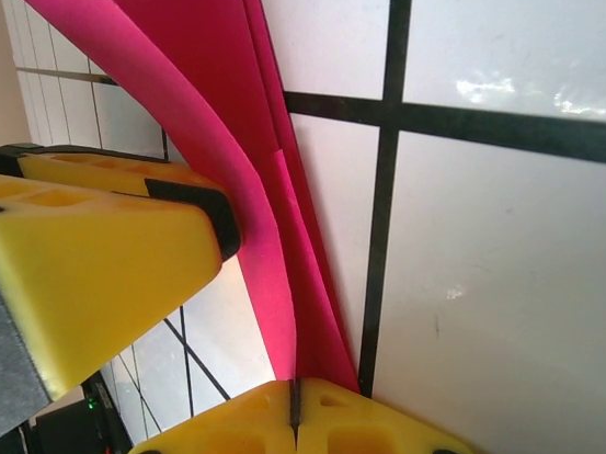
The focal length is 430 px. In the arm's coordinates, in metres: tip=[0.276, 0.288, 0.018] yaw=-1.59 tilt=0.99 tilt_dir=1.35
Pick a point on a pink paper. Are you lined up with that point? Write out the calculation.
Pink paper: at (181, 42)
Going straight down, the gripper lands at: (325, 391)
Gap right in the picture ≈ -0.018 m
Gap up in the picture ≈ 0.074 m
Picture right, in the arm's axes = (cos(yaw), sin(yaw)) = (cos(-1.59), sin(-1.59)) = (-0.019, -1.000)
Picture up, in the arm's axes = (-sin(yaw), cos(yaw)) = (1.000, -0.019)
Move = gap right × picture right + gap up × picture up = -0.018 × (-0.019, -1.000) + 0.074 × (1.000, -0.019) = (0.074, 0.017) m
Goal = tip + move = (0.276, 0.288) + (0.074, 0.017) = (0.350, 0.305) m
Distance to move = √(0.074² + 0.017²) = 0.076 m
Lined up (within 0.02 m)? 0.076 ≥ 0.02, so no
